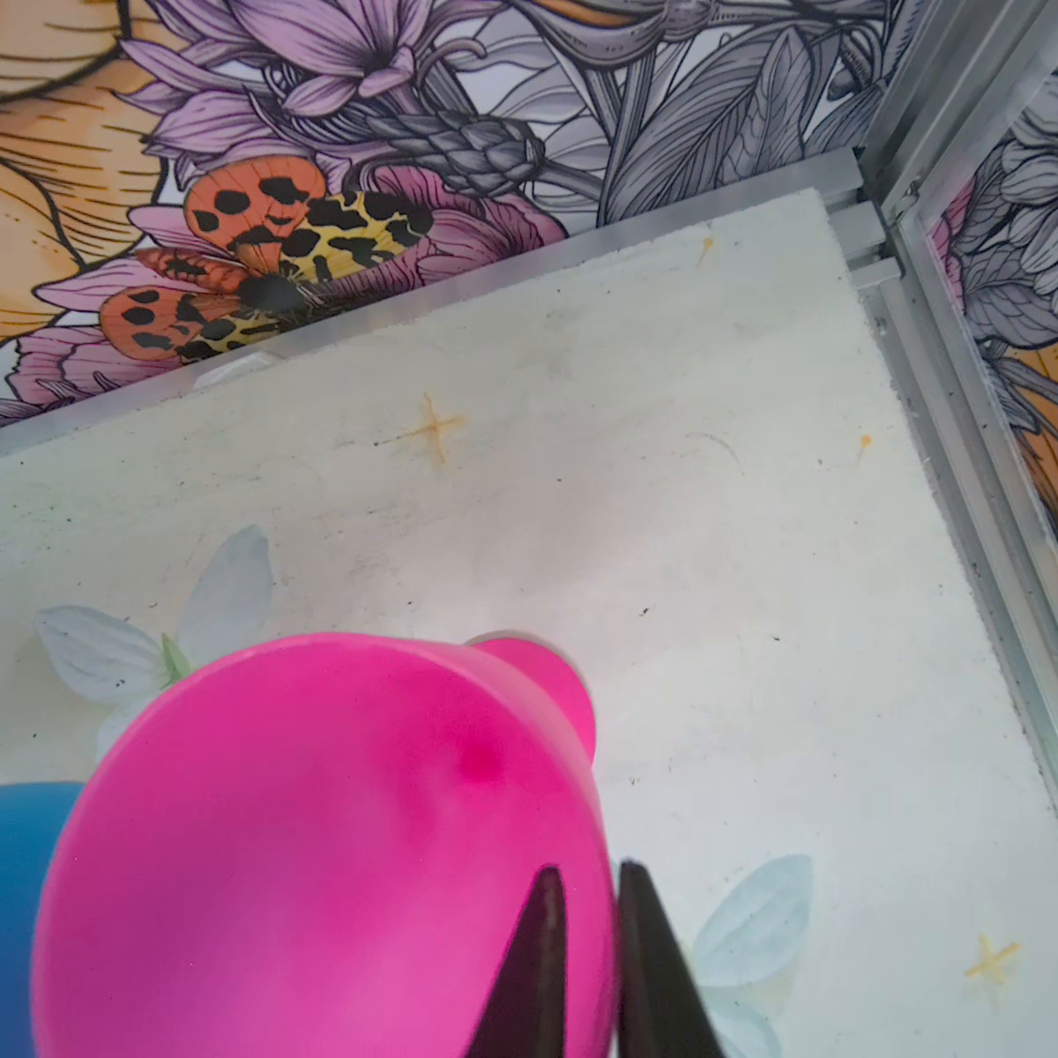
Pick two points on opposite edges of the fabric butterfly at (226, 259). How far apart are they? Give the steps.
True size ≈ 12.6 cm
Edges: (103, 304), (396, 197)
Size in pixels = √((396 − 103)² + (304 − 197)²) = 312 px
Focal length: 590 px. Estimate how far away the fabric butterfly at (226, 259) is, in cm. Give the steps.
Distance = focal length × true size / size in pixels = 590 × 12.6 / 312 = 23.8 cm
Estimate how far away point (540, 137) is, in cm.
23.7
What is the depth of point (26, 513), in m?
0.26
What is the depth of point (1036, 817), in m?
0.24
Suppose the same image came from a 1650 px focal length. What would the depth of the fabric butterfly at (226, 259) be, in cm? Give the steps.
Distance = focal length × true size / size in pixels = 1650 × 12.6 / 312 = 66.6 cm
